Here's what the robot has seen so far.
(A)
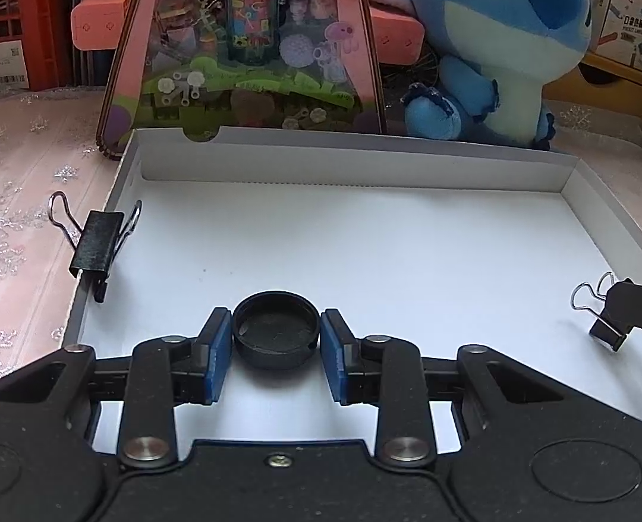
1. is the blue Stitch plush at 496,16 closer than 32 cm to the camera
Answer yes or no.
Yes.
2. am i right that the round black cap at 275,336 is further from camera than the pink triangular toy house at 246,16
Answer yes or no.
No.
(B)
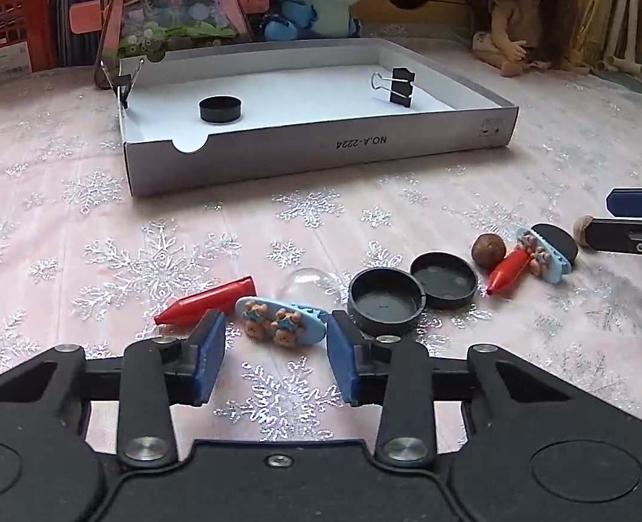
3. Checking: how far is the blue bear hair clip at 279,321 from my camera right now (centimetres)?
About 17 cm.
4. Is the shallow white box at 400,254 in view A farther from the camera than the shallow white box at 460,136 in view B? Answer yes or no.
No.
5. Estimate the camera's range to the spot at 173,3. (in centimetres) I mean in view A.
About 20 cm.
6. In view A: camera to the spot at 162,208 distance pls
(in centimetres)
About 22 cm.
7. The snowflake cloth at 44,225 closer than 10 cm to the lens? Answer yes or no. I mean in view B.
No.
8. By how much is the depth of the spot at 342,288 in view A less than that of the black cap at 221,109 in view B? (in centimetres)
12 cm.
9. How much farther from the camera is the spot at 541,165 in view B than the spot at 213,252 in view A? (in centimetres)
12 cm.
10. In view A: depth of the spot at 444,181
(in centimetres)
About 27 cm.
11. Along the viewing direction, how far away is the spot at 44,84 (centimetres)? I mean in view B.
About 39 cm.
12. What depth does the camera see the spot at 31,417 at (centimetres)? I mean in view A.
About 6 cm.
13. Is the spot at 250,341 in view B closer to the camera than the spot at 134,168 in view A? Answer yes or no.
Yes.
